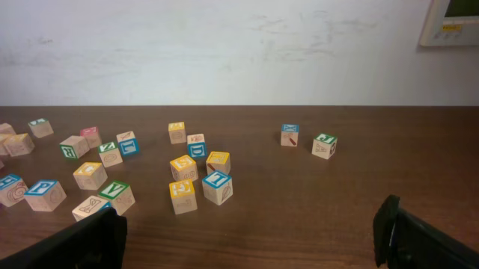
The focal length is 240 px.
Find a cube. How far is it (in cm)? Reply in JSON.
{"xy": [217, 181], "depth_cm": 32.5}
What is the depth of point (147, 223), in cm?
30.8
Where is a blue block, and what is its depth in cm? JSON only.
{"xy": [129, 146], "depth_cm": 44.3}
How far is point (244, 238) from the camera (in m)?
0.284
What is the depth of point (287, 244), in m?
0.274
